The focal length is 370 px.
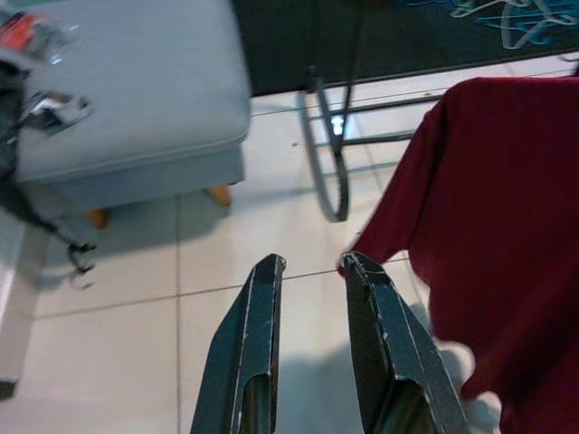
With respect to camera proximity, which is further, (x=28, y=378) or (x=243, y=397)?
(x=28, y=378)

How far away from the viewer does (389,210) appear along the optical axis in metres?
0.461

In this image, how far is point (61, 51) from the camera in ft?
2.531

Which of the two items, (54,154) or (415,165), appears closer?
(415,165)

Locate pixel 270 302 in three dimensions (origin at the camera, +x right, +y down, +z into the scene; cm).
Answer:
(-0.5, 1.9, 8.2)

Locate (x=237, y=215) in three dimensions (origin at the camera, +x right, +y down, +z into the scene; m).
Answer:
(-0.142, 0.000, 0.973)

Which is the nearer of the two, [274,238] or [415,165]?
[415,165]

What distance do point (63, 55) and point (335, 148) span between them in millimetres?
610

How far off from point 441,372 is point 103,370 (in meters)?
0.910

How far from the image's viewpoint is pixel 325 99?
0.989 meters

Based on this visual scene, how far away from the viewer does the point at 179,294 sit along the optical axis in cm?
87.8

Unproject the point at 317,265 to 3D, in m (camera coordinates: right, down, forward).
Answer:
(0.061, 0.119, 0.885)

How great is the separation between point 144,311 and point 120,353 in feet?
0.324

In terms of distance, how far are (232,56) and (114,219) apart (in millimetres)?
534

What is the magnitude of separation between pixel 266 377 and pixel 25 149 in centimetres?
75.4

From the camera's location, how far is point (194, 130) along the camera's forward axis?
667 mm

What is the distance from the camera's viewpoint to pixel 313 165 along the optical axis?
103.4 cm

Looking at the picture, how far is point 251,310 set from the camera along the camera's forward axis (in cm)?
7.9

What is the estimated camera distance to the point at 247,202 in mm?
988

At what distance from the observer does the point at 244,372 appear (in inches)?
2.61

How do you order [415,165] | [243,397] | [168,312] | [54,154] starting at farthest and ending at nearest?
[168,312], [54,154], [415,165], [243,397]

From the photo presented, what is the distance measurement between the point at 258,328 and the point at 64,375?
935 mm

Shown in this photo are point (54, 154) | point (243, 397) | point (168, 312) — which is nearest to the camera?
point (243, 397)
